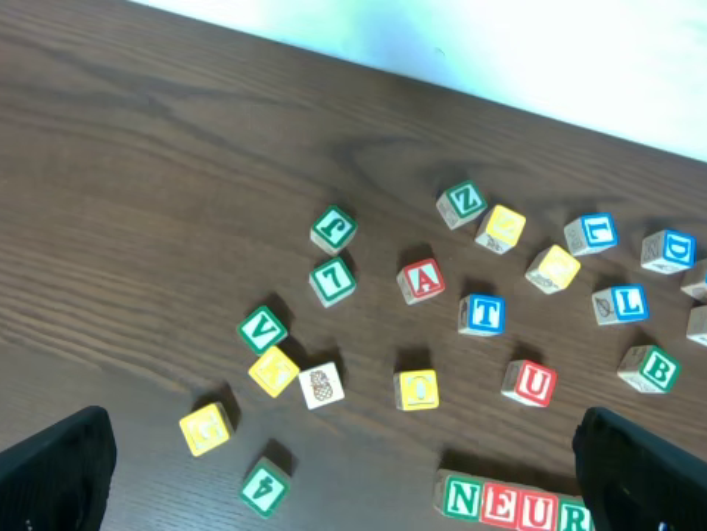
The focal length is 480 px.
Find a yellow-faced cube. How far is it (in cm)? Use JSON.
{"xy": [205, 425], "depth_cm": 36.8}
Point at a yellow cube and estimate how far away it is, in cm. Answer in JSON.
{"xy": [273, 370], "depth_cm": 38.1}
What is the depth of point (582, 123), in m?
0.489
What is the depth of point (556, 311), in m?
0.443
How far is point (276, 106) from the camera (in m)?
0.472
